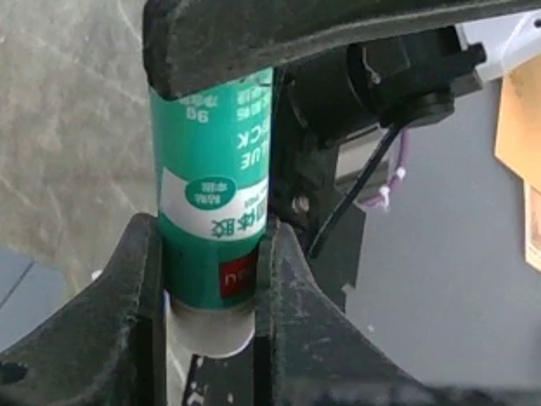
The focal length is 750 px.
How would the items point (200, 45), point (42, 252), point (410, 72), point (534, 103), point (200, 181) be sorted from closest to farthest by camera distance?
point (200, 45)
point (200, 181)
point (42, 252)
point (410, 72)
point (534, 103)

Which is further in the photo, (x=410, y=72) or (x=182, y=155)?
(x=410, y=72)

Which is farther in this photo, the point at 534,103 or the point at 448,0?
the point at 534,103

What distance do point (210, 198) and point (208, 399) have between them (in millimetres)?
351

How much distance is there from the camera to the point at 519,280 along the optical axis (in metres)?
0.753

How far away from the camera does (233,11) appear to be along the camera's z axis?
0.087 m

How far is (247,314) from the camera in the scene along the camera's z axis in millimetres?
127

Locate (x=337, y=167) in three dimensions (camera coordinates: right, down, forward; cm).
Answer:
(5.0, -2.8, 56.5)

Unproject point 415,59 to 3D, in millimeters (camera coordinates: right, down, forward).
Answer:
(90, -90, 464)

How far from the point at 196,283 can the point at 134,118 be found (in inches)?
13.69

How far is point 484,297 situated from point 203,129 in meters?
0.633

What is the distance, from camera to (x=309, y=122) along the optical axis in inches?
21.23

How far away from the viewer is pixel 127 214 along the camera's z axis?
0.435 meters

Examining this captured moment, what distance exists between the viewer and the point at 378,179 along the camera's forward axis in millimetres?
605

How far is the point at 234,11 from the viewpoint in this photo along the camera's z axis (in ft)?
0.288

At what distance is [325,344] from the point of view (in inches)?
3.43

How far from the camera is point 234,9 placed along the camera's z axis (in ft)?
0.288

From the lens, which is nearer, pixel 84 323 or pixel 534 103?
pixel 84 323

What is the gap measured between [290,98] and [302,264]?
0.432m

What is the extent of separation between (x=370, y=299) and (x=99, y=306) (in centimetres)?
48.7

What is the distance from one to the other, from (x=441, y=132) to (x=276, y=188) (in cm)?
27.4

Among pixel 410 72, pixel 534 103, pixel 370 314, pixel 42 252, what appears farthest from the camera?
pixel 534 103

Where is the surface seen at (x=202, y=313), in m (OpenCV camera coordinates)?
(-0.011, 0.018, 0.125)
